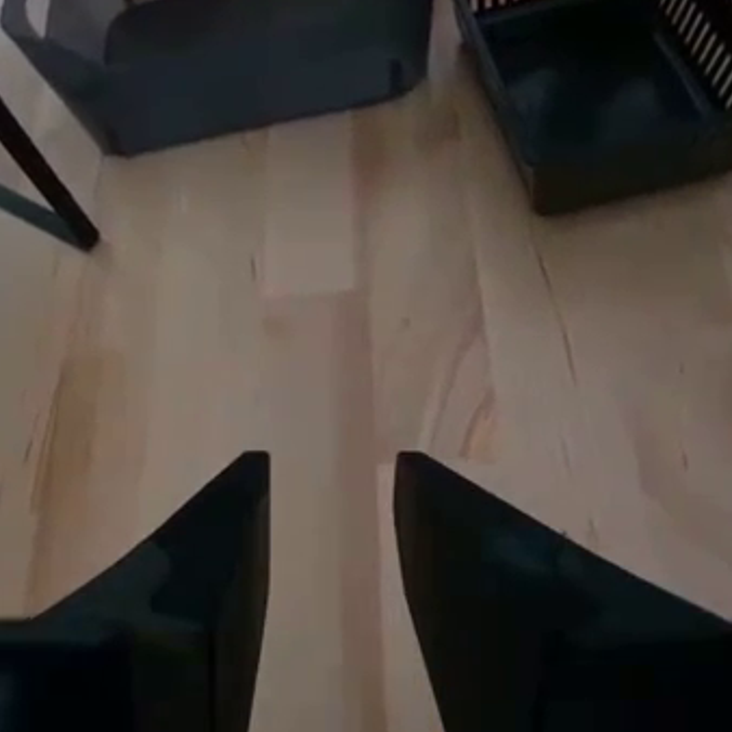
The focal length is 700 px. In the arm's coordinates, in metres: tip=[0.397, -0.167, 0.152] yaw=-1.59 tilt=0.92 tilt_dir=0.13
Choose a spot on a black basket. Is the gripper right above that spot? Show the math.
Black basket: pixel (655, 70)
Going straight down, the gripper lands at: (397, 656)
Error right in the image ≈ 0.141 m
Error up in the image ≈ 0.244 m
Image right, in the arm's axes = (cos(yaw), sin(yaw)) = (cos(-1.59), sin(-1.59)) = (-0.019, -1.000)
Image up, in the arm's axes = (-sin(yaw), cos(yaw)) = (1.000, -0.019)
Move = error right × image right + error up × image up = 0.141 × (-0.019, -1.000) + 0.244 × (1.000, -0.019) = (0.241, -0.146) m
Goal = tip + move = (0.397, -0.167) + (0.241, -0.146) = (0.638, -0.313) m
Distance to move = √(0.241² + (-0.146)²) = 0.282 m
Lined up (within 0.02 m)? 0.282 ≥ 0.02, so no
